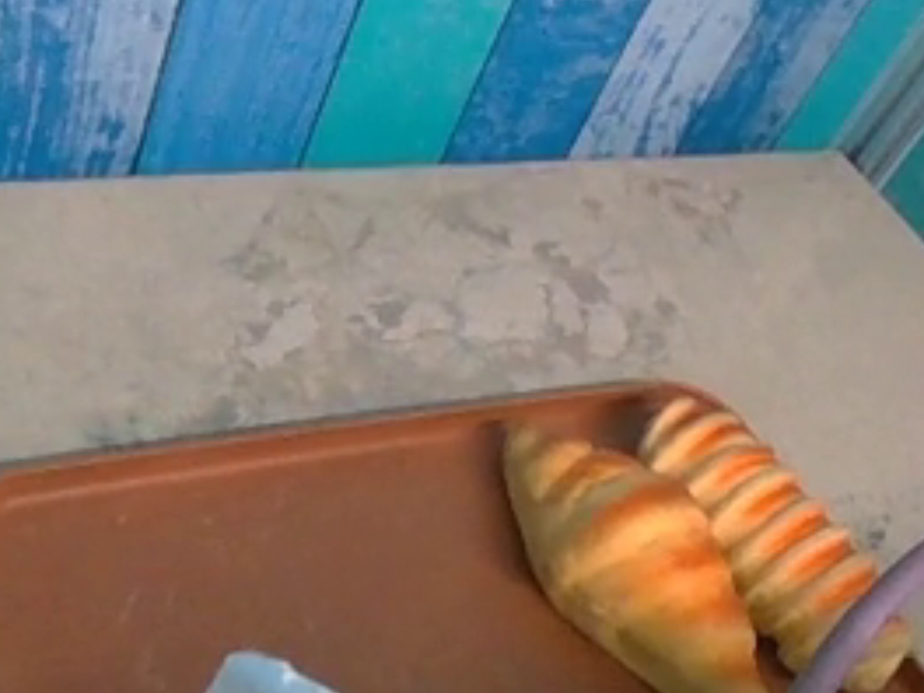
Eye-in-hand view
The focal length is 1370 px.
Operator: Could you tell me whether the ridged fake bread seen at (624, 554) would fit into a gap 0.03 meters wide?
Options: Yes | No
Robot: No
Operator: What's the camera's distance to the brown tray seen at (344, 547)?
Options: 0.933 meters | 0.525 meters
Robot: 0.525 meters
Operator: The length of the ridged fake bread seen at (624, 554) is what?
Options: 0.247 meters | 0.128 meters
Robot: 0.128 meters
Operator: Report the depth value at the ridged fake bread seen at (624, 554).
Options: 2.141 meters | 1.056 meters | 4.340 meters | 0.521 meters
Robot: 0.521 meters
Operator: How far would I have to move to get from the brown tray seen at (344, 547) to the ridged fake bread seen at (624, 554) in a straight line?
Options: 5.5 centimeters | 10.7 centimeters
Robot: 10.7 centimeters
